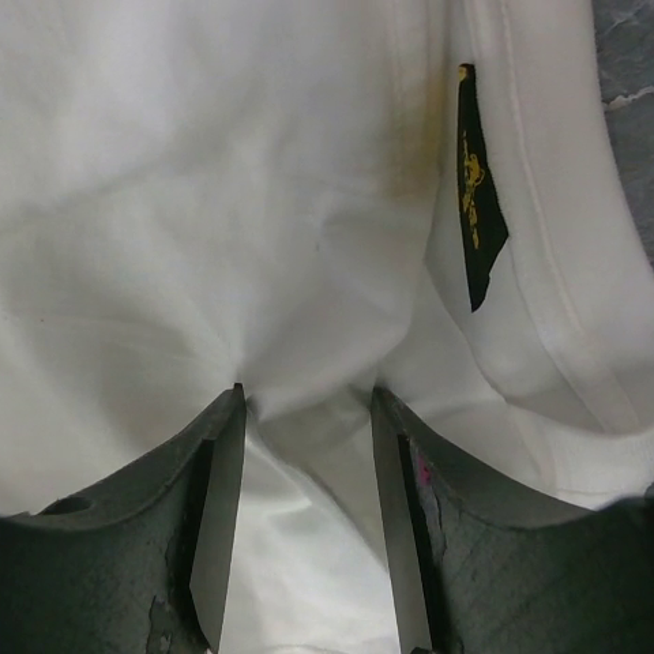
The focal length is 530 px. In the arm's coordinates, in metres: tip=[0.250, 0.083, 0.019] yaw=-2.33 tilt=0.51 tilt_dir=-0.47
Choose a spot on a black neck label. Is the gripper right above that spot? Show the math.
Black neck label: pixel (485, 232)
Going straight down, the gripper lands at: (308, 402)
Error right in the image ≈ 0.040 m
Error up in the image ≈ 0.052 m
Image right, in the arm's axes = (cos(yaw), sin(yaw)) = (cos(-2.33), sin(-2.33)) = (-0.688, -0.725)
Image up, in the arm's axes = (-sin(yaw), cos(yaw)) = (0.725, -0.688)
Move = error right × image right + error up × image up = 0.040 × (-0.688, -0.725) + 0.052 × (0.725, -0.688) = (0.010, -0.065) m
Goal = tip + move = (0.250, 0.083) + (0.010, -0.065) = (0.260, 0.018) m
Distance to move = √(0.010² + (-0.065)²) = 0.066 m
Lined up (within 0.02 m)? 0.066 ≥ 0.02, so no
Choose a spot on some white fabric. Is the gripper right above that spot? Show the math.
White fabric: pixel (156, 203)
Going straight down, the gripper lands at: (308, 402)
Error right in the image ≈ -0.035 m
Error up in the image ≈ 0.055 m
Image right, in the arm's axes = (cos(yaw), sin(yaw)) = (cos(-2.33), sin(-2.33)) = (-0.688, -0.725)
Image up, in the arm's axes = (-sin(yaw), cos(yaw)) = (0.725, -0.688)
Move = error right × image right + error up × image up = -0.035 × (-0.688, -0.725) + 0.055 × (0.725, -0.688) = (0.064, -0.012) m
Goal = tip + move = (0.250, 0.083) + (0.064, -0.012) = (0.314, 0.071) m
Distance to move = √(0.064² + (-0.012)²) = 0.065 m
Lined up (within 0.02 m)? 0.065 ≥ 0.02, so no
